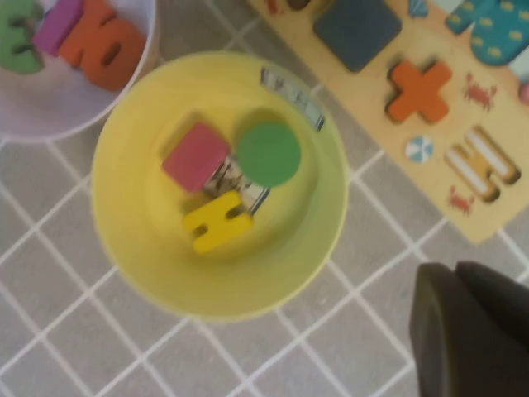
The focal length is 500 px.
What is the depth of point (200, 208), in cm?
26.6
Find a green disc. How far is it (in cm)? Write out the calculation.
Location: (269, 154)
Endpoints: (254, 124), (283, 182)
Apparent span = √((283 − 254)² + (182 − 124)²) = 65 px
Actual span ≈ 3.4 cm
Distance from the camera = focal length × actual span / apparent span = 500 × 3.4 / 65 = 26.2 cm
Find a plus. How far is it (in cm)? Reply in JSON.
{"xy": [419, 88], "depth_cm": 25.2}
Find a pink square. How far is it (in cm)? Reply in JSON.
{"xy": [196, 157], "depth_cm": 26.5}
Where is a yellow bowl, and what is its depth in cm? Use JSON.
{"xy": [132, 208], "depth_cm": 26.3}
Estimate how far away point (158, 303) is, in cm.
23.7
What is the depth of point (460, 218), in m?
0.26
